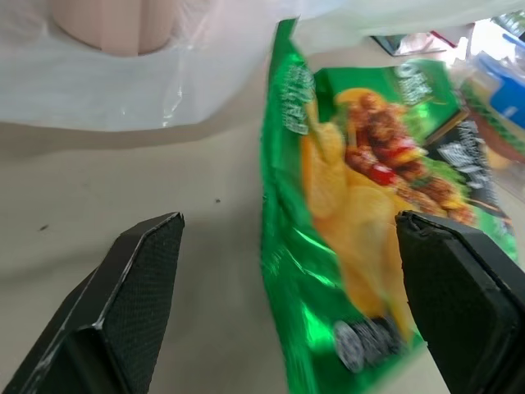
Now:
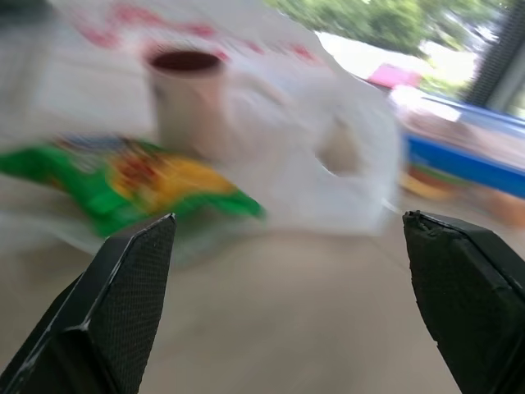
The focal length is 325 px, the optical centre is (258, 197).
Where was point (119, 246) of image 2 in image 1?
on the gripper
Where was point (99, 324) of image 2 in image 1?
on the gripper
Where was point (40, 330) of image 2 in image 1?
on the gripper
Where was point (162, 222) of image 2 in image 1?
on the gripper
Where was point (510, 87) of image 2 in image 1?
out of view
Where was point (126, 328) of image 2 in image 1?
on the gripper
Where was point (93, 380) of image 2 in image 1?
on the gripper
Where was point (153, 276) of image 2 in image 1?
on the gripper
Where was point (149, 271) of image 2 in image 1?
on the gripper
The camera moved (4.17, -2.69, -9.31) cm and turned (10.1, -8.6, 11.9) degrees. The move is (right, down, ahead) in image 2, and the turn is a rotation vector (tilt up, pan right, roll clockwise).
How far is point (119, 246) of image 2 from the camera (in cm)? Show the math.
Same point in image 1: it moves with the camera, so can't triangulate
Estimated depth ≈ 7.1 cm
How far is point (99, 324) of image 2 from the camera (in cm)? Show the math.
Same point in image 1: it moves with the camera, so can't triangulate
Estimated depth ≈ 5.7 cm
